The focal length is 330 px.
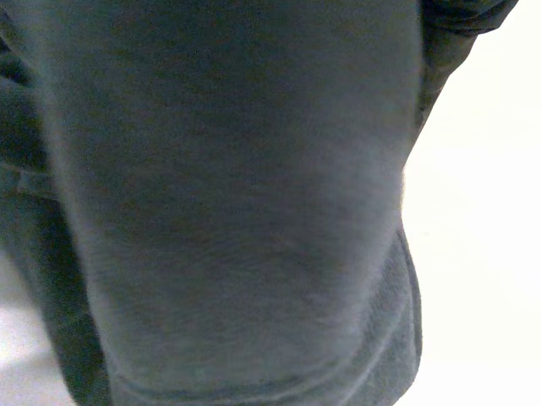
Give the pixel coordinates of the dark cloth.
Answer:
[237, 212]

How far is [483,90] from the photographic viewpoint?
543mm

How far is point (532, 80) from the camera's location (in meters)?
0.52

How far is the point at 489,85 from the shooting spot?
1.771ft

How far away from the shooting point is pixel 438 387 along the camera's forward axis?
0.52 meters

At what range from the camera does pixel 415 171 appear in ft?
1.90

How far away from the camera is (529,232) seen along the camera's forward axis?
49.5 cm

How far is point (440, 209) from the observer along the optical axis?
21.77 inches

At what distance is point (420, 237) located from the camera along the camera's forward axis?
56.1 centimetres
